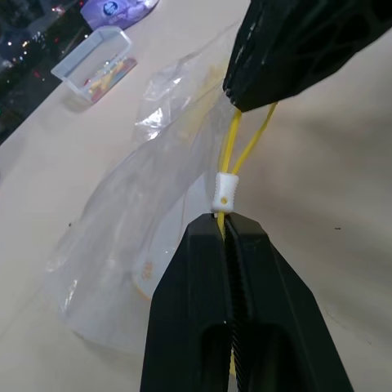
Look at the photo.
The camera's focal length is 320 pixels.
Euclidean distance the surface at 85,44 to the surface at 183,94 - 0.269m
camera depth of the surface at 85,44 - 0.455m
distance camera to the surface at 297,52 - 0.083m
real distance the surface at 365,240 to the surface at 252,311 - 0.095m
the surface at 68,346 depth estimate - 0.177m
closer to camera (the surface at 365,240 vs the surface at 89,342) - the surface at 365,240
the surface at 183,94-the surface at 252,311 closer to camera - the surface at 252,311
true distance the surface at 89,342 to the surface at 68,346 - 0.016m
